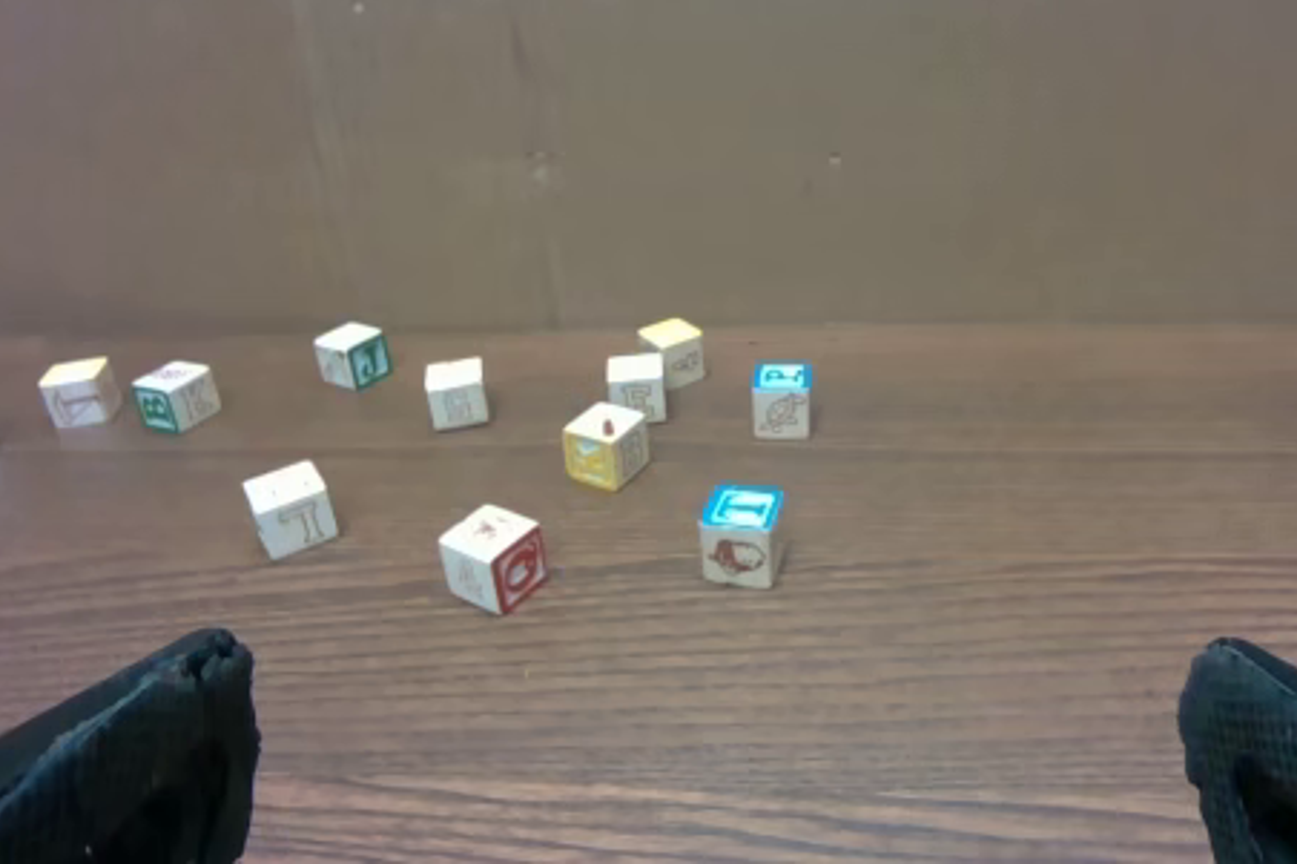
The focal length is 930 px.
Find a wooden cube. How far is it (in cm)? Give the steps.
Position in the image: (492, 549)
Edges: (453, 592), (534, 523)
Span in pixels = √((534 - 453)² + (592 - 523)²) = 106 px
Real span ≈ 4.5 cm
Distance from the camera = focal length × real span / span in pixels = 930 × 4.5 / 106 = 39.5 cm
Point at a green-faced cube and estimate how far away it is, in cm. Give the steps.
Position in the image: (351, 348)
Edges: (323, 372), (384, 341)
Span in pixels = √((384 - 323)² + (372 - 341)²) = 68 px
Real span ≈ 4.2 cm
Distance from the camera = focal length × real span / span in pixels = 930 × 4.2 / 68 = 57.4 cm
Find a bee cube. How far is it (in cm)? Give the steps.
Position in the image: (738, 538)
Edges: (738, 583), (742, 486)
Span in pixels = √((742 - 738)² + (583 - 486)²) = 97 px
Real span ≈ 4.1 cm
Distance from the camera = focal length × real span / span in pixels = 930 × 4.1 / 97 = 39.3 cm
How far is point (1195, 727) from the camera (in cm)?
9.4
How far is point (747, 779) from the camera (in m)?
0.304
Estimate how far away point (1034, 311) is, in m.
0.627
